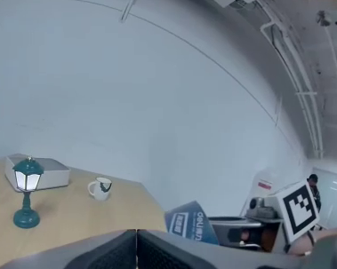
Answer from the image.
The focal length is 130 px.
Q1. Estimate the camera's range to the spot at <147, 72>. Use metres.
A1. 1.044

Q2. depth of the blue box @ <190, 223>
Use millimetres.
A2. 125

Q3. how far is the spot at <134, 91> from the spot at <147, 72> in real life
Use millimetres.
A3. 203

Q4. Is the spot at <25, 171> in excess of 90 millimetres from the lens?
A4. Yes

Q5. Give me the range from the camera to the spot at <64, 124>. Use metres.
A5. 0.746

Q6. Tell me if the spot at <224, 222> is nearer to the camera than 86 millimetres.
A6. No

